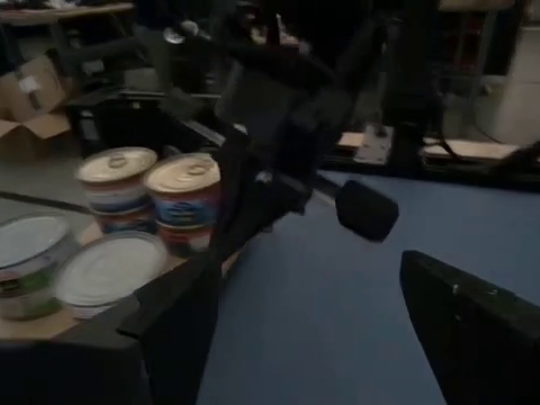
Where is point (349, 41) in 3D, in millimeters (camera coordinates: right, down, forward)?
(49, -99, 223)

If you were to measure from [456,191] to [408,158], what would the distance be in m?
0.091

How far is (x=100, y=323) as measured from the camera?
0.063 metres

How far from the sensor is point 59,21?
312.7 centimetres

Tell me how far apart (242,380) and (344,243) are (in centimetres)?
21.8

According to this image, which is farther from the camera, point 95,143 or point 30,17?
point 30,17

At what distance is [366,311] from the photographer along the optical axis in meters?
0.369

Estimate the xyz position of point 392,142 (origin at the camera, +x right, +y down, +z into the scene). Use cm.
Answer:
(20.2, -10.0, 59.6)

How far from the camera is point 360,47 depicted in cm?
22.2

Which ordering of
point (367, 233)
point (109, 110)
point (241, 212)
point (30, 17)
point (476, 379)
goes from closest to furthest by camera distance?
point (476, 379) → point (367, 233) → point (241, 212) → point (109, 110) → point (30, 17)

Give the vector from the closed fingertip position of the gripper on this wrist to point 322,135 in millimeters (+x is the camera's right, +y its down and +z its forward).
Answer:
(17, -60, 107)

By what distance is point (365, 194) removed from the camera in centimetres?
22.8

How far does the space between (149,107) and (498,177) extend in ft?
7.198

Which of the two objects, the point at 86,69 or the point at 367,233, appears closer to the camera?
the point at 367,233

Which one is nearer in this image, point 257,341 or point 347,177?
point 257,341

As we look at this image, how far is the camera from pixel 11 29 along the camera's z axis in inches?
122.88

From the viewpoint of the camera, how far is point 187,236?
371mm

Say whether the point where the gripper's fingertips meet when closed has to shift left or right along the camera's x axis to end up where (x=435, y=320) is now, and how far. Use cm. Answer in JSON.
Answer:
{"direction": "right", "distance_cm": 2.6}

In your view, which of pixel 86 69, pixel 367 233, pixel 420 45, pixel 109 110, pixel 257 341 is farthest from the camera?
pixel 86 69

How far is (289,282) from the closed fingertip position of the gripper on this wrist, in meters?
0.312

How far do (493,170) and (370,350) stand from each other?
387 millimetres

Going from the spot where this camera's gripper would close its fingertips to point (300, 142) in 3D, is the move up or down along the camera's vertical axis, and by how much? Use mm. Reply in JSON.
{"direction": "up", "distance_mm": 56}

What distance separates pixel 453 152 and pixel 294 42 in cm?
47.6

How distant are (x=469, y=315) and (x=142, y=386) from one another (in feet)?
0.212

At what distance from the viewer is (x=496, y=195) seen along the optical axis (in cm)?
53.4

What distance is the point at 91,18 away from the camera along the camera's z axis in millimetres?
3611

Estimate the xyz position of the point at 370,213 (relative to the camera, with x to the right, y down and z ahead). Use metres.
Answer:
(0.062, 0.007, 0.222)
